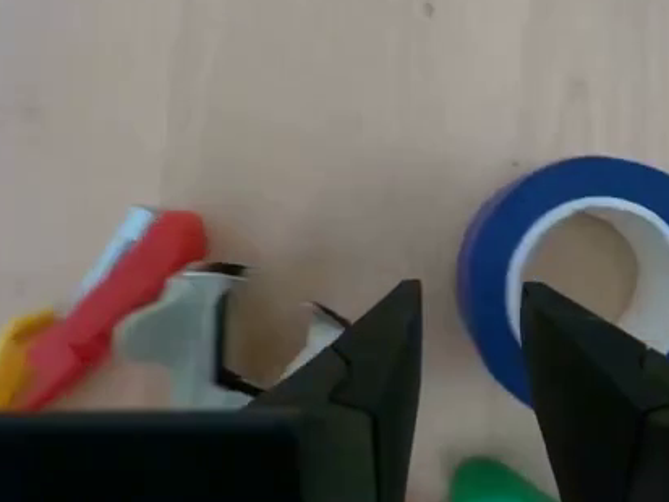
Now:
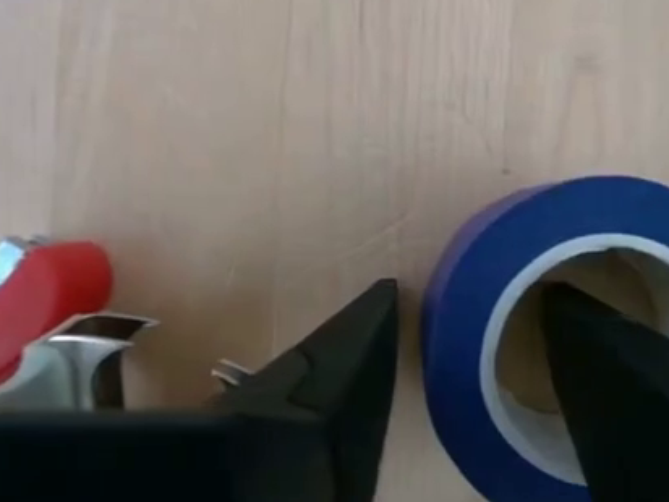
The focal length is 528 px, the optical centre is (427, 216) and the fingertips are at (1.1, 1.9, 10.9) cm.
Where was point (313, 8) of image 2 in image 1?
[371, 37]
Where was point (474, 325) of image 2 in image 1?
[499, 271]
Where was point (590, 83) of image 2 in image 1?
[581, 99]
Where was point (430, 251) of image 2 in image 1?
[462, 219]
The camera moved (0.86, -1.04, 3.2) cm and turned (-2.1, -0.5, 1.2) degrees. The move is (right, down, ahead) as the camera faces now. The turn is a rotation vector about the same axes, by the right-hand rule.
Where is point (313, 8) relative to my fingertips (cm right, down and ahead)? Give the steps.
Same point in image 1: (371, 37)
Lens distortion: small
With the camera's turn undone = (371, 37) rotated by (2.1, 0.5, -1.2) degrees = (371, 17)
Shift in x = 371 - 313 = 58 px
Pixels from centre = 371 - 427 = -56 px
Depth = (focal length * move right - pixels from centre * move ahead) / shift = (528 * 0.86 - (-56) * 3.2) / 58 = (454.08 - (-179.2)) / 58 = 633.28 / 58 = 10.9 cm
Right of the camera = (x - centre x) * depth / focal length = (313 - 427) * 10.9 / 528 = -2.4 cm
Down from the camera = (y - centre y) * depth / focal length = (8 - 216) * 10.9 / 528 = -4.3 cm
Offset = (right, down, depth) - fingertips = (-2.4, -4.3, 10.9) - (1.1, 1.9, 10.9) = (-3.5, -6.2, 0.0) cm
Between the fingers? no
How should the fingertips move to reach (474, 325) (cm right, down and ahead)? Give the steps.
Same point in image 1: (499, 271)
Lens distortion: small
With the camera's turn undone = (499, 271) rotated by (2.1, 0.5, -1.2) degrees = (504, 250)
Shift in y = 250 - 325 = -75 px
Pixels from centre = 250 - 216 = 34 px
Depth = (focal length * move down - pixels from centre * move ahead) / shift = (528 * (-1.04) - 34 * 3.2) / (-75) = (-549.12 - 108.8) / (-75) = -657.92 / (-75) = 8.8 cm
Right of the camera = (x - centre x) * depth / focal length = (474 - 427) * 8.8 / 528 = 0.8 cm
Down from the camera = (y - centre y) * depth / focal length = (325 - 216) * 8.8 / 528 = 1.8 cm
Offset = (right, down, depth) - fingertips = (0.8, 1.8, 8.8) - (1.1, 1.9, 10.9) = (-0.3, -0.1, -2.1) cm
Between the fingers? yes
